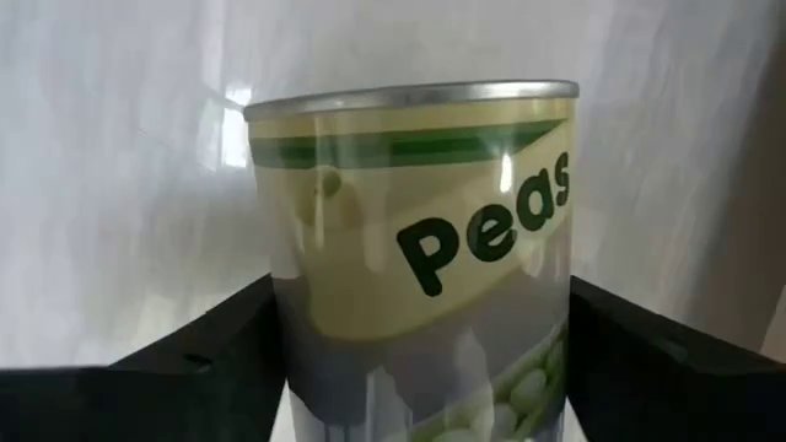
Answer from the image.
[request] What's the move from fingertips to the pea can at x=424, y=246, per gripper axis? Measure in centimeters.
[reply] left 0.5cm, then up 2.9cm, then back 3.7cm
